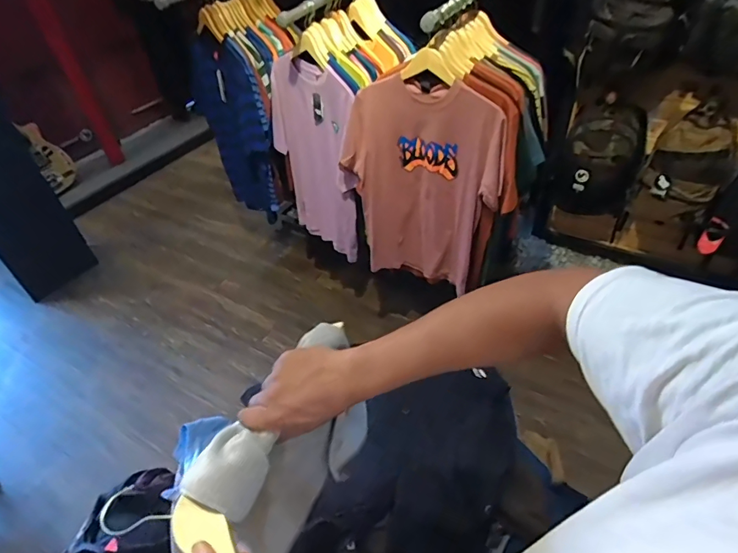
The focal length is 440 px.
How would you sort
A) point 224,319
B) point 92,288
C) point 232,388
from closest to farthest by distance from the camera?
1. point 232,388
2. point 224,319
3. point 92,288

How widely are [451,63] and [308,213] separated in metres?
0.91

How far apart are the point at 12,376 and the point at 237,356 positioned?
978mm

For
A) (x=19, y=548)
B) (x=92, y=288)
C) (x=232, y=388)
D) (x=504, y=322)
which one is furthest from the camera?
(x=92, y=288)

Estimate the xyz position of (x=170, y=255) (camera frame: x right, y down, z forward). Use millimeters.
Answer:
(-1148, -119, 2552)

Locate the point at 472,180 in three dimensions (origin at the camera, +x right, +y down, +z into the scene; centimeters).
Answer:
(30.1, -27.9, 128.1)

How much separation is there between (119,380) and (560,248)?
2.09 meters

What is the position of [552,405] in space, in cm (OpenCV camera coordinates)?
(70.5, 49.6, 169.4)

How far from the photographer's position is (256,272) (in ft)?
7.59

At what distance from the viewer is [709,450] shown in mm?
264

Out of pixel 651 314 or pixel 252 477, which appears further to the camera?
pixel 252 477

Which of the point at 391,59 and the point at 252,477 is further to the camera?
the point at 391,59

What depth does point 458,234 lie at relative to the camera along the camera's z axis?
1452 mm

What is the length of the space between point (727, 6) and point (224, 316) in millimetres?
2090

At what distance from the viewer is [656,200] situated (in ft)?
5.19

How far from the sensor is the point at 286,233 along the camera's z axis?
2.59 m

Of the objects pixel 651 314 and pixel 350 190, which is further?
pixel 350 190

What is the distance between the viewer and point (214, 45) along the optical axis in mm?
1709

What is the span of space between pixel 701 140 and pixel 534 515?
4.302 ft

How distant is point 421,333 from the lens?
458mm

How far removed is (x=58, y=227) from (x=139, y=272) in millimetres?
434

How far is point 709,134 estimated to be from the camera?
1418 millimetres

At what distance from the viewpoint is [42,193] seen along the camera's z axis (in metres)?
2.13
